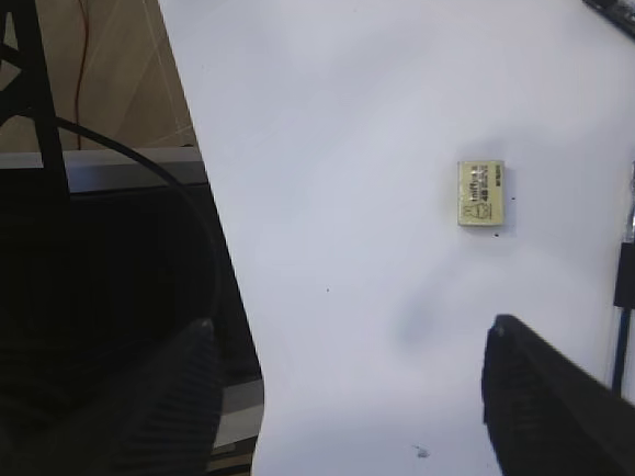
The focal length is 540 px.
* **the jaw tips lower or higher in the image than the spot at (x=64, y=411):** Higher.
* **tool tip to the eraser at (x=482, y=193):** 16 centimetres.
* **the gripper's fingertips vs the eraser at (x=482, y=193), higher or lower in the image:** Lower.
